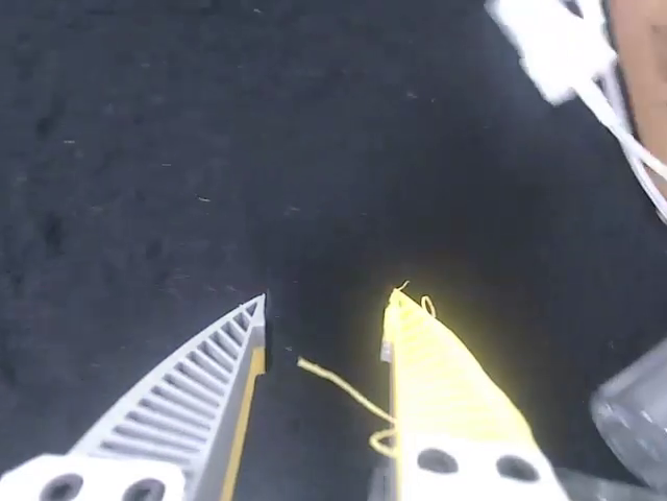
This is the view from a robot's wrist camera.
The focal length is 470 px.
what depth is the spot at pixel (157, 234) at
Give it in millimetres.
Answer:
About 158 mm.
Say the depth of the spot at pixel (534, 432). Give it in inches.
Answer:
The camera is 6.3 in from the spot at pixel (534, 432).
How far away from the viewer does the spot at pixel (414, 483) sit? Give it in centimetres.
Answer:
I'd estimate 7.1 cm.
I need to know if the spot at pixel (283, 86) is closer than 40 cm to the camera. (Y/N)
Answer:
Y
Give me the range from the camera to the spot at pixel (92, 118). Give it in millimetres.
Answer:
Depth: 160 mm.
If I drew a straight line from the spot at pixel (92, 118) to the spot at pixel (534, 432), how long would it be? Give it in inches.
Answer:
Close to 7.2 in.
